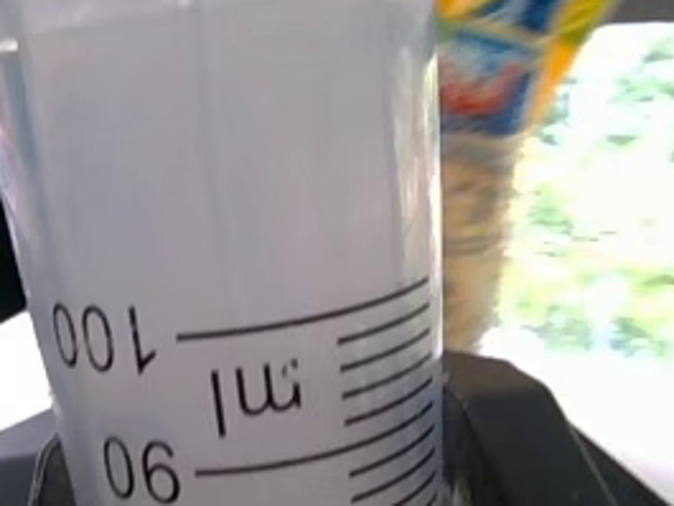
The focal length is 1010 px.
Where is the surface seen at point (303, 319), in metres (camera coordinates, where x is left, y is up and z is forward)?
(0.002, -0.005, 0.071)

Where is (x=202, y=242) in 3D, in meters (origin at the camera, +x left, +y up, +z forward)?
(0.009, 0.001, 0.069)

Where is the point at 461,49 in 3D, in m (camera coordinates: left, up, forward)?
(-0.040, 0.066, 0.355)

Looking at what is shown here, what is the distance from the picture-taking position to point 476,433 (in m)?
0.078

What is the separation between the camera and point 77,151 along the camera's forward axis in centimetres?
6.9

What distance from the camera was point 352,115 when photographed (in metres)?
0.073

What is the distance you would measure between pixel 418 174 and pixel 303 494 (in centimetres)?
2.5

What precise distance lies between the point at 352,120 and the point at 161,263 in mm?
17

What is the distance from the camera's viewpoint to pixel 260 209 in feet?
0.229

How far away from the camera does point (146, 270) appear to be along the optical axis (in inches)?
2.72

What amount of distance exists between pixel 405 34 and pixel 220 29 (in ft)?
0.048

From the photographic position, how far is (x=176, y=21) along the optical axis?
0.068 m

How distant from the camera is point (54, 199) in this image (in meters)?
0.070

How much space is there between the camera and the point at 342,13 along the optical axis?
0.072 metres

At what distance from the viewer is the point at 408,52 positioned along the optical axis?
0.076m
